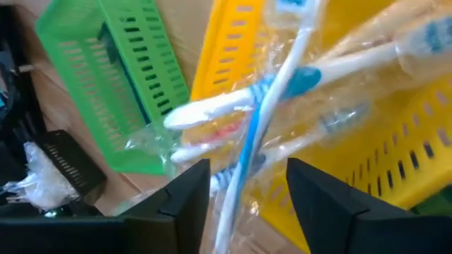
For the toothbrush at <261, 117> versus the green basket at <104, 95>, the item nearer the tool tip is the toothbrush.
